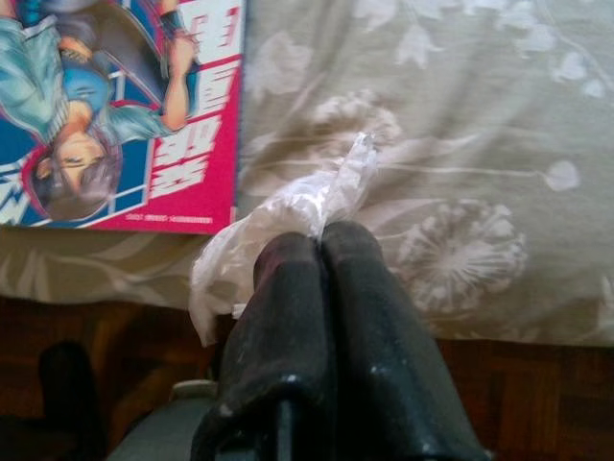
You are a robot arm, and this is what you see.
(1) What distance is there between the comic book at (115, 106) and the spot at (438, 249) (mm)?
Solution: 223
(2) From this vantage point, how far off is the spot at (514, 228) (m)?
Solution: 0.256
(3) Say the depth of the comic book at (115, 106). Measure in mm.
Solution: 230
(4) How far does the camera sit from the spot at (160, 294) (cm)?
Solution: 27.2
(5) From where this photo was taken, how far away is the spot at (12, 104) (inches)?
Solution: 8.8
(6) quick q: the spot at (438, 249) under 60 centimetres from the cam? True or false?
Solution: True
